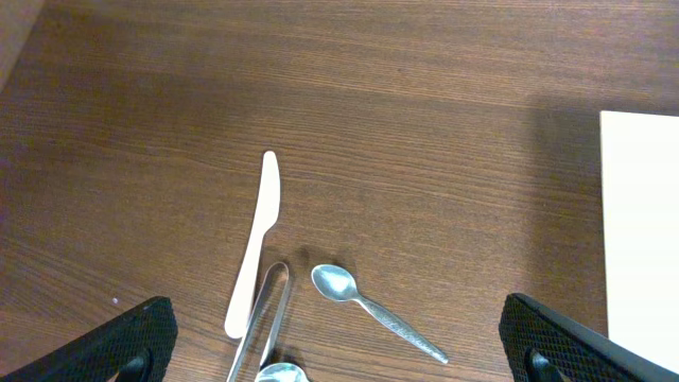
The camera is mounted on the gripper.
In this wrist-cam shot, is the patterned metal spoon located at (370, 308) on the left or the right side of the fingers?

Right

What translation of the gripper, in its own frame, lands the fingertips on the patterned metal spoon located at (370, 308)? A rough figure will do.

26 millimeters right, 152 millimeters down and 155 millimeters forward

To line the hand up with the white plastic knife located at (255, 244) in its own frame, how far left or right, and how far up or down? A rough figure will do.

82 millimeters left and 118 millimeters down

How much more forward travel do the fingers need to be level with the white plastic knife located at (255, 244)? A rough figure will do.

203 millimeters

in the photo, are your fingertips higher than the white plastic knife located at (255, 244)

No

